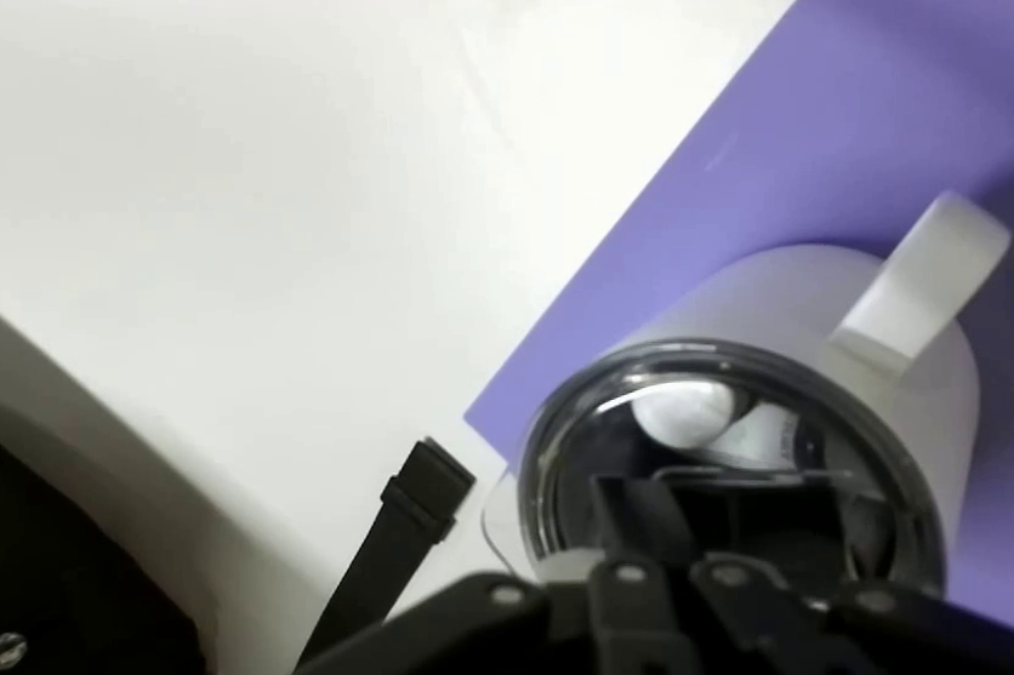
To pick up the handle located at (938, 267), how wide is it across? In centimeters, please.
About 1.5 cm, judging by the image.

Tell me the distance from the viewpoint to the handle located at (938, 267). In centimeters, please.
Looks like 15.7 cm.

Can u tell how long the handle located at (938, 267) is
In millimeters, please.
It measures roughly 35 mm.

